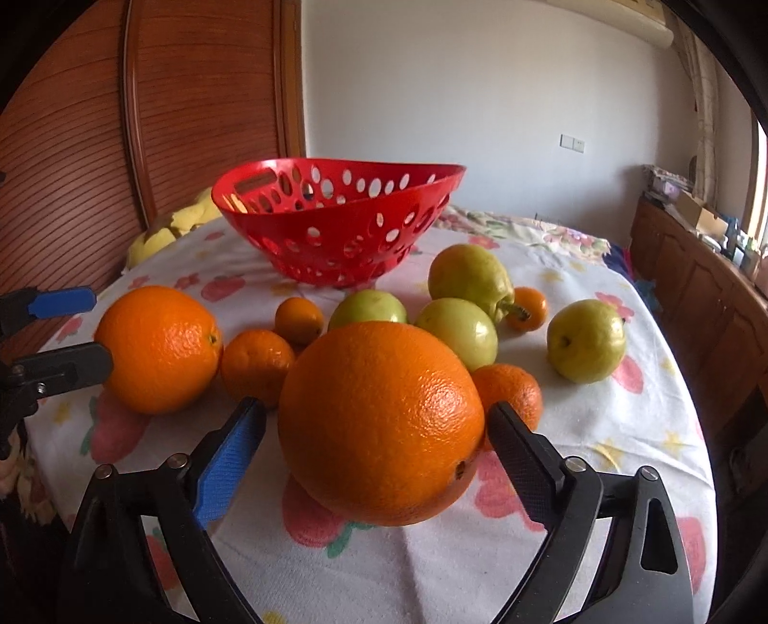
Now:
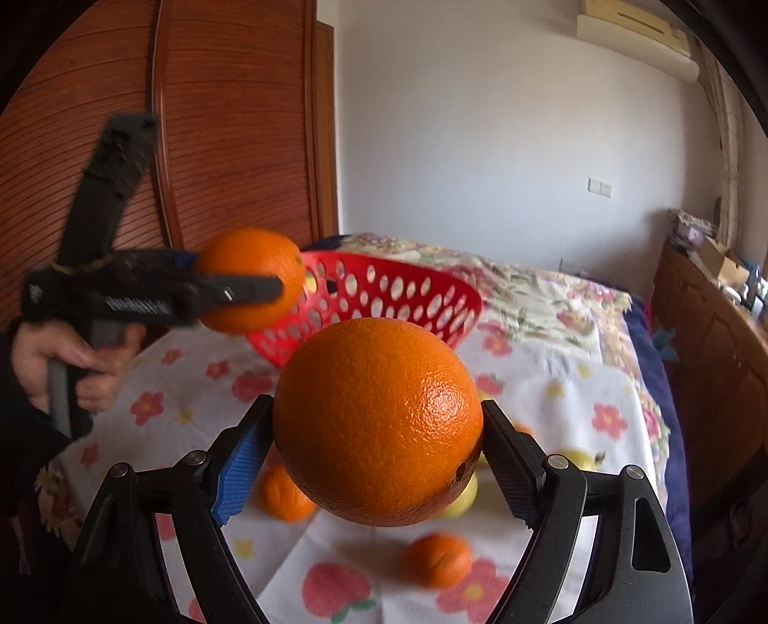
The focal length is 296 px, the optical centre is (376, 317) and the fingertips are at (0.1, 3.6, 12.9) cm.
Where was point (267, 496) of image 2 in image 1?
[232, 365]
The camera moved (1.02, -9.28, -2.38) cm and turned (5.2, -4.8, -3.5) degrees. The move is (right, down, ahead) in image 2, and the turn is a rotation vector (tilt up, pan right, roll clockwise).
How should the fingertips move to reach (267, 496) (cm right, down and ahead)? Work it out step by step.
Match in image 1: (232, 365)
Lens distortion: too large to triangulate
Depth by eye ≈ 17.1 cm
Right of the camera ≈ -7.7 cm
Down from the camera ≈ 12.7 cm
From the fingertips = (right, down, depth) − fingertips = (-7.7, 12.7, 17.1) − (0.1, 3.6, 12.9) = (-7.8, 9.1, 4.2) cm
If I closed now, would that point be between the fingertips? no
